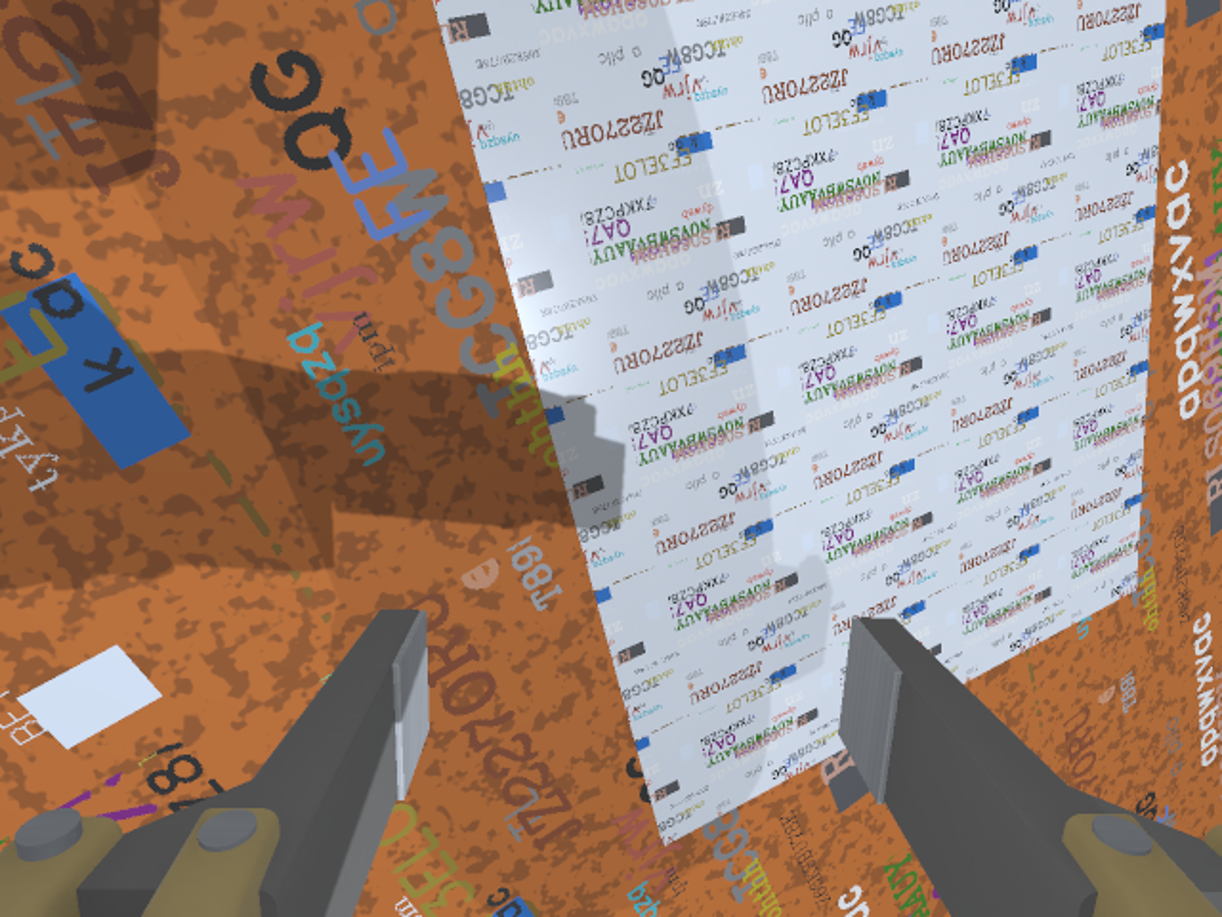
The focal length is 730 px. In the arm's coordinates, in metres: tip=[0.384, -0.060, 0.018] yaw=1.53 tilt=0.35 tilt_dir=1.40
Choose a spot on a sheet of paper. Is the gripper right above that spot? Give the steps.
Sheet of paper: pixel (823, 335)
Going straight down, the gripper lands at: (523, 523)
Offset right in the picture ≈ 0.083 m
Offset up in the picture ≈ 0.045 m
Picture right, in the arm's axes = (cos(yaw), sin(yaw)) = (cos(1.53), sin(1.53)) = (0.041, 0.999)
Picture up, in the arm's axes = (-sin(yaw), cos(yaw)) = (-0.999, 0.041)
Move = offset right * picture right + offset up * picture up = 0.083 * (0.041, 0.999) + 0.045 * (-0.999, 0.041) = (-0.042, 0.085) m
Target = tip + move = (0.384, -0.060) + (-0.042, 0.085) = (0.342, 0.025) m
Length of the move = sqrt((-0.042)^2 + 0.085^2) = 0.095 m
Lined up (within 0.02 m)? 0.095 >= 0.02, so no
